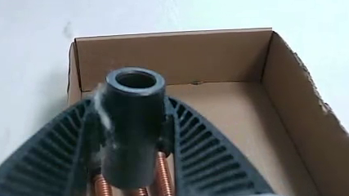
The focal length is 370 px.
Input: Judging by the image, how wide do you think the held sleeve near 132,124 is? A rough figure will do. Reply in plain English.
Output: The estimated width of the held sleeve near 132,124 is 2 cm.
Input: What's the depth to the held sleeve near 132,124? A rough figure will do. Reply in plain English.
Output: The estimated depth of the held sleeve near 132,124 from the camera is 12 cm.
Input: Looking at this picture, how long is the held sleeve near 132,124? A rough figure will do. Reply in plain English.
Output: Physically, the held sleeve near 132,124 is about 4 cm in length.
